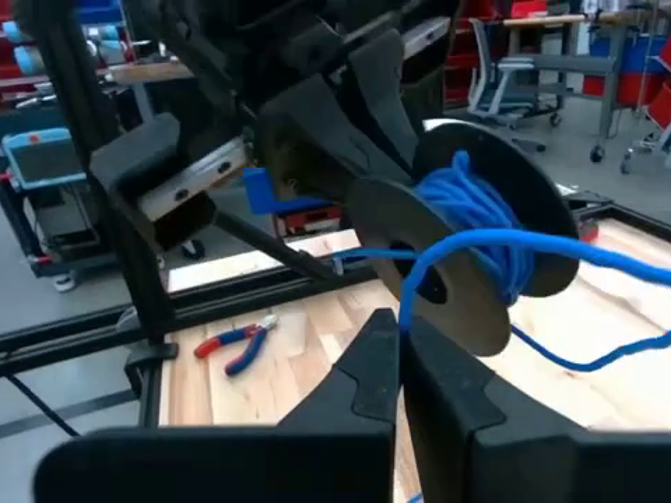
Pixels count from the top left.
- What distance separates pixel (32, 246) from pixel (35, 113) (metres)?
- 0.656 m
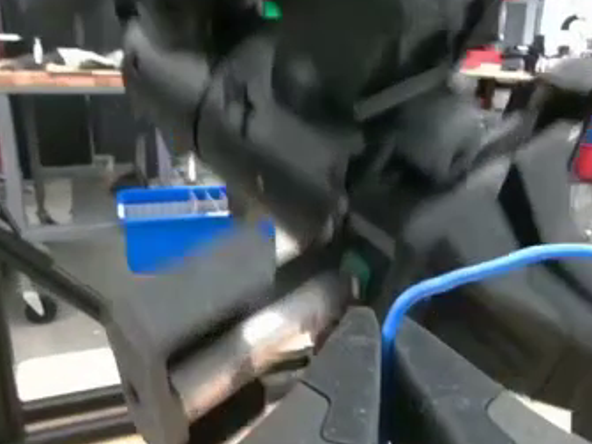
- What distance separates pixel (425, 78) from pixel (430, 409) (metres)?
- 0.103 m
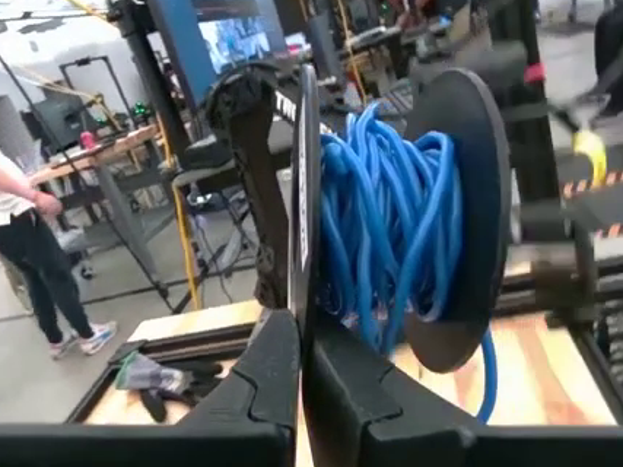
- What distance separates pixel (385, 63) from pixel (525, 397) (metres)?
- 3.242 m
